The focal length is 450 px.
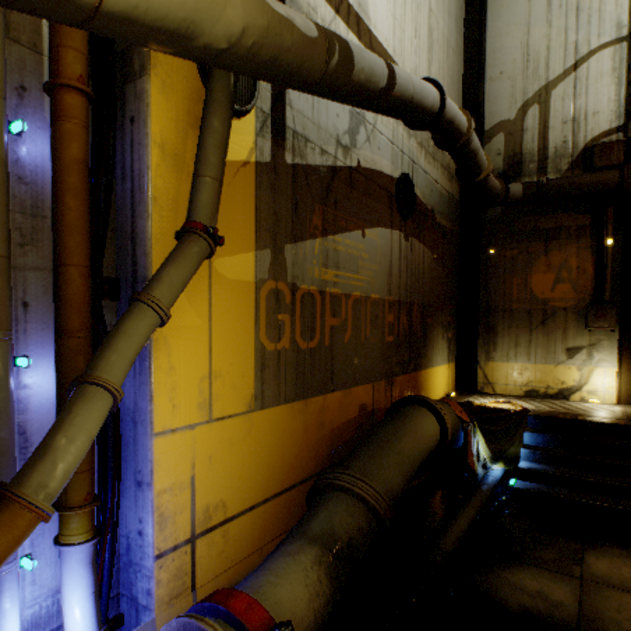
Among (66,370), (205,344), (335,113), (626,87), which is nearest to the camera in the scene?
(66,370)

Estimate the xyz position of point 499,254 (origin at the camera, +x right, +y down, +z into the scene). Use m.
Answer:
(4.53, -1.46, 11.33)

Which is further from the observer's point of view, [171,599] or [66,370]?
[171,599]

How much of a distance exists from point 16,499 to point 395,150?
24.9 feet

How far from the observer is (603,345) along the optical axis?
10104 mm

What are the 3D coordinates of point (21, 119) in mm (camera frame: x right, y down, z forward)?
(-2062, -1362, 3176)

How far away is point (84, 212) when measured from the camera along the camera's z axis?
3.23m

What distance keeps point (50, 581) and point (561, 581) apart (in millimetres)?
5252

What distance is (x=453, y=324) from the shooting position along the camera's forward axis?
445 inches

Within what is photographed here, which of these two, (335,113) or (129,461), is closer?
(129,461)

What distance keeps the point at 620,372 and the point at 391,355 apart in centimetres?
565

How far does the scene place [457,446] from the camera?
7.99m

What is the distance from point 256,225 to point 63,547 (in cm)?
337

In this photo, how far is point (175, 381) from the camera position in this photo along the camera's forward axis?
3.85m

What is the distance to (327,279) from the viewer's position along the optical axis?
19.9 feet

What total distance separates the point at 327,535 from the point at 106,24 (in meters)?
3.99

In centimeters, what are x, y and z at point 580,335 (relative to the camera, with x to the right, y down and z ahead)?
(602, 50, 1035)

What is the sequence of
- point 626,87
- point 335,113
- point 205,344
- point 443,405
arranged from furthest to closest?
point 626,87
point 443,405
point 335,113
point 205,344

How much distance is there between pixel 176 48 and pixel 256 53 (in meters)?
0.61

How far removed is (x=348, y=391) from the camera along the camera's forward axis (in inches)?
259

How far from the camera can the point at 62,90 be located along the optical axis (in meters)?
3.17

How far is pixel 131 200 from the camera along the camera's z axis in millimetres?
3779

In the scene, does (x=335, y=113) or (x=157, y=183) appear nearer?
(x=157, y=183)
